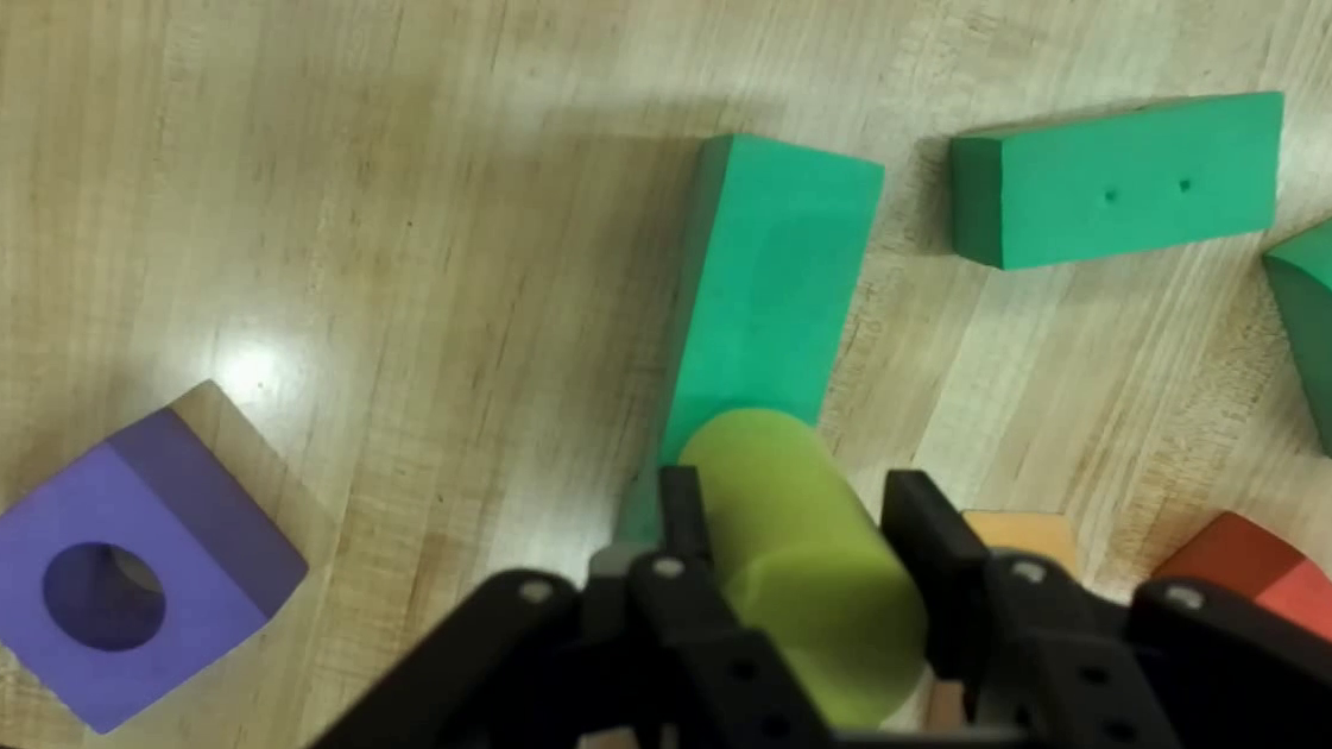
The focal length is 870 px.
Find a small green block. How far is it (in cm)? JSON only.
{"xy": [1147, 180], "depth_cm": 23.9}
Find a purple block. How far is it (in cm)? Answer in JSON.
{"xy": [112, 640], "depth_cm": 28.3}
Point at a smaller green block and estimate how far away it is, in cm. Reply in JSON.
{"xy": [783, 197], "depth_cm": 20.2}
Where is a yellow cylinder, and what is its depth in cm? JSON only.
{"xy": [814, 580], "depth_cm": 14.4}
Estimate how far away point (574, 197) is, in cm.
27.8
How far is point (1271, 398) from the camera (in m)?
0.296
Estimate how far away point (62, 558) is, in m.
0.276
